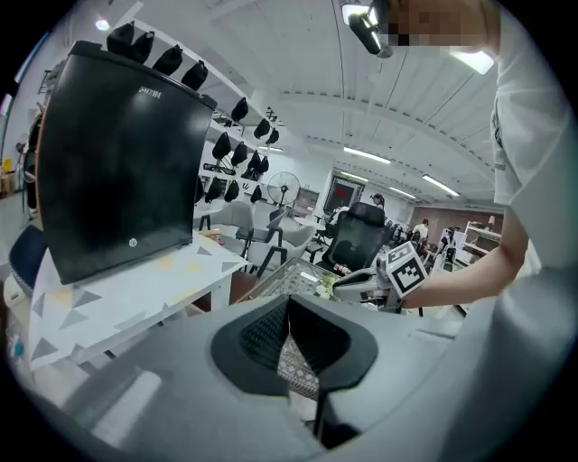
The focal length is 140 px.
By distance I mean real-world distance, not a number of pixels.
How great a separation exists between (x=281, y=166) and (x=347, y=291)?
543.7cm

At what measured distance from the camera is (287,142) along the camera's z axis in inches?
177.81

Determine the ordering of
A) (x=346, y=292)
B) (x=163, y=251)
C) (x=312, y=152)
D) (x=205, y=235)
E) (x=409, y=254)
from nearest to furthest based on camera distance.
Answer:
(x=409, y=254) → (x=346, y=292) → (x=163, y=251) → (x=205, y=235) → (x=312, y=152)

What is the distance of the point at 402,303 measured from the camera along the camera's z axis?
212 mm

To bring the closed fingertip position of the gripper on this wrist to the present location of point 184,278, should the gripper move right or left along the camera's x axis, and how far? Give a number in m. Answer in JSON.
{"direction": "left", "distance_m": 0.275}

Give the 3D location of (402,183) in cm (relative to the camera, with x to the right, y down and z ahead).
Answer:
(467.4, -180.5, 439.8)

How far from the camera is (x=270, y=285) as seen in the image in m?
0.56

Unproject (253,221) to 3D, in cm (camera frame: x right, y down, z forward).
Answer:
(-32.9, -6.5, 131.4)

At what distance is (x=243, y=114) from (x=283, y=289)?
1.50 meters

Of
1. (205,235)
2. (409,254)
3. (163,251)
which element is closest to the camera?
(409,254)

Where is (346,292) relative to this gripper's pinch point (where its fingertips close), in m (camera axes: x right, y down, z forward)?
(0.122, 0.088, 0.157)

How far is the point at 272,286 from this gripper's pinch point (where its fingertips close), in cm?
50.1

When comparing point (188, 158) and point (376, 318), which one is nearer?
point (376, 318)

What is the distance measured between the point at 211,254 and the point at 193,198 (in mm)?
199

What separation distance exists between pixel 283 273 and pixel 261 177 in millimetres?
1573

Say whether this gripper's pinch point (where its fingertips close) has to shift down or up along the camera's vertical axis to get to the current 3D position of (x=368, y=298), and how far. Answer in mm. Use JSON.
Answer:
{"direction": "down", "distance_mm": 95}

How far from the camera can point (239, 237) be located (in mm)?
1475

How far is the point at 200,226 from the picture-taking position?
45.21 inches

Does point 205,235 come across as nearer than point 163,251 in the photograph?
No

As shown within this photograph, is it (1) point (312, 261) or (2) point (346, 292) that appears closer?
(2) point (346, 292)

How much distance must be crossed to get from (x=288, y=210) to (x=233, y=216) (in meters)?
4.16

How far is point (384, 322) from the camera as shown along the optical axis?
0.05 m

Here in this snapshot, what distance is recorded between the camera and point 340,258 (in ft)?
4.23

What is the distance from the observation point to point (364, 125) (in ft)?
7.40

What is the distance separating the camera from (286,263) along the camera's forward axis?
73.6 cm

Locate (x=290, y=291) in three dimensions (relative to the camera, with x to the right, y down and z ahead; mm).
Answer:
(15, 275, 561)

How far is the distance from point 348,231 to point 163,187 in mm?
1346
